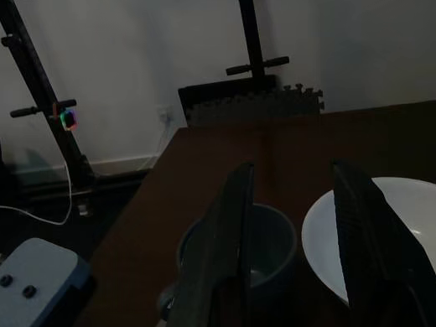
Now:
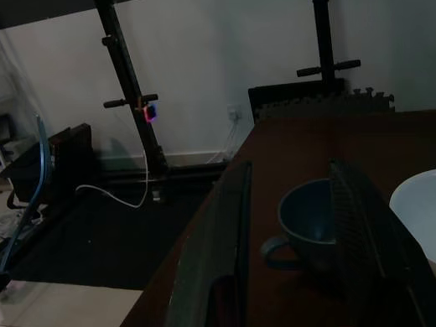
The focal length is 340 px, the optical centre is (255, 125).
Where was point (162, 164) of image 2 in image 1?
[87, 175]
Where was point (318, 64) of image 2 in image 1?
[247, 62]
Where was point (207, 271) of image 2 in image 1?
on the gripper
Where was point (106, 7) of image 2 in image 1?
[4, 1]
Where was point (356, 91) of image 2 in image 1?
[287, 88]
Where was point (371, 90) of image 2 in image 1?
[300, 86]
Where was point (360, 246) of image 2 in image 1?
on the gripper
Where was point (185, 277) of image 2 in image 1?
on the gripper
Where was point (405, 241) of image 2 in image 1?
on the gripper
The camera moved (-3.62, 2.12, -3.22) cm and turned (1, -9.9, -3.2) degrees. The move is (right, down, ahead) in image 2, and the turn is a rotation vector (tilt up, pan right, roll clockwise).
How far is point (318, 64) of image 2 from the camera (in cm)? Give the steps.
Same point in image 1: (247, 62)
Lens distortion: small
Corrected for the turn = (247, 62) rotated by (-1, 9.9, 3.2) degrees = (309, 69)
Shift in x = 309 − 318 = -9 px, too small to triangulate
Depth by eye ≈ 138.9 cm
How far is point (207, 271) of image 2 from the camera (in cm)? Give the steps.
Same point in image 1: it moves with the camera, so can't triangulate
Depth by eye ≈ 6.4 cm
